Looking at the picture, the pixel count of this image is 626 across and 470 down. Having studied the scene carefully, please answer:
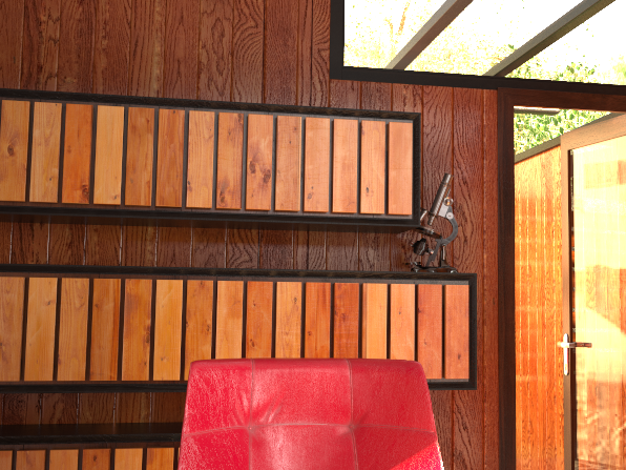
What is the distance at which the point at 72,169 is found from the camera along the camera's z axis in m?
2.93

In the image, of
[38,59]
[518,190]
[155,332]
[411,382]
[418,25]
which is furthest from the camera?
[518,190]

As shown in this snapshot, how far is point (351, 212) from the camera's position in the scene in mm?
3072

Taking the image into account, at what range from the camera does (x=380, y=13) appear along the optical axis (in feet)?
11.4

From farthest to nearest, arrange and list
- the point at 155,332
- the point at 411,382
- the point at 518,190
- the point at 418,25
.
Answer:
the point at 518,190 → the point at 418,25 → the point at 155,332 → the point at 411,382

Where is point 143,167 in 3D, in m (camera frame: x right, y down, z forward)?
(-0.53, -0.21, 2.97)

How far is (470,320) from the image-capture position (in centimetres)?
312

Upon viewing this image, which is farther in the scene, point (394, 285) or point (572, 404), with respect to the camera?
point (572, 404)

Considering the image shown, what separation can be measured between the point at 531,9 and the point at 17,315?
2193mm

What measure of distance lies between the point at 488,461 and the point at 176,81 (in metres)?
1.77

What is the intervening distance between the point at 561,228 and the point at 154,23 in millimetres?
2379

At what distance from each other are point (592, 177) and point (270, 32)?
1.62 metres

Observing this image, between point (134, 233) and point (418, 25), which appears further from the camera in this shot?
point (418, 25)

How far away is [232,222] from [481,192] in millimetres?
989

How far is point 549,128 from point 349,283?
9.33 meters

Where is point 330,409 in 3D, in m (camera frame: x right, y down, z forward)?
(0.04, 0.42, 2.25)

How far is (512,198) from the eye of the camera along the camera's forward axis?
3.48m

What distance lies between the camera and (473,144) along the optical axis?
3478 mm

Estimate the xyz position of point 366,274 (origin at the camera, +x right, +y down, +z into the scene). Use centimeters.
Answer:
(18, 13, 307)

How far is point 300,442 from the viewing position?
2.24 metres

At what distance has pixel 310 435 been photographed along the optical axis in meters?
2.24

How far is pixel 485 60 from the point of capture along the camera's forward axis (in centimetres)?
354

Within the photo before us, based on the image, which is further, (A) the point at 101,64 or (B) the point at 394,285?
(A) the point at 101,64
